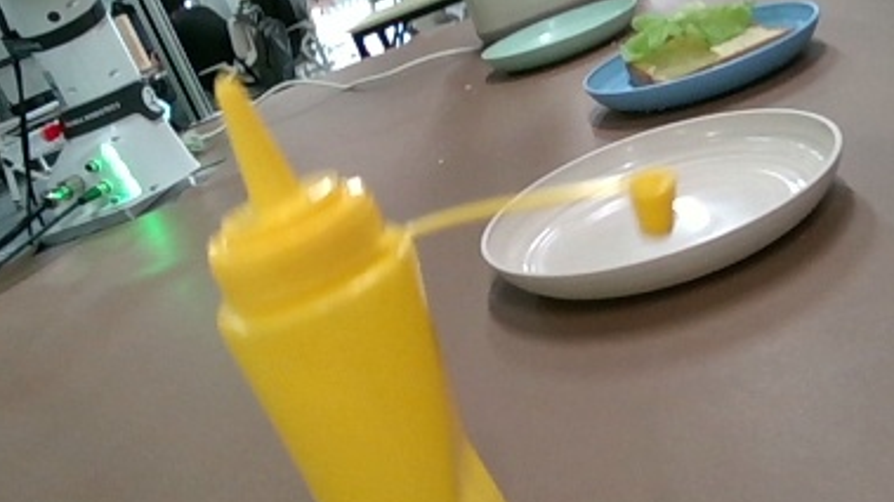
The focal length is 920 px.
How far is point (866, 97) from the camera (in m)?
0.577
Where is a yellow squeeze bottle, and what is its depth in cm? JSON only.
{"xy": [324, 324], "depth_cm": 18.4}
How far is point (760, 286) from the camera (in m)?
0.406
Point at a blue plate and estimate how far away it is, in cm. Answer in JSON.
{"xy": [697, 88], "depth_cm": 67.8}
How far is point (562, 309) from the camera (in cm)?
45.9
